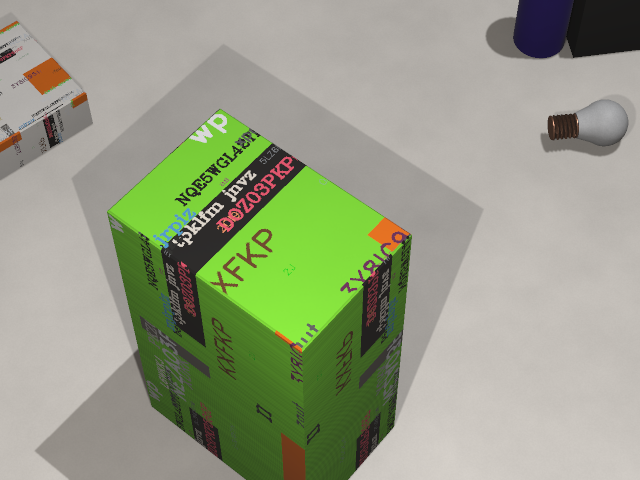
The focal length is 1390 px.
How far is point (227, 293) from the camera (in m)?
0.512
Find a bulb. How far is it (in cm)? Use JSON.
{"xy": [591, 124], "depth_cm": 74.2}
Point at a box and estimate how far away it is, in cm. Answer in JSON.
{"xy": [263, 305], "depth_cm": 50.9}
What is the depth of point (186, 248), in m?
0.523
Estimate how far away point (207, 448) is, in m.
0.657
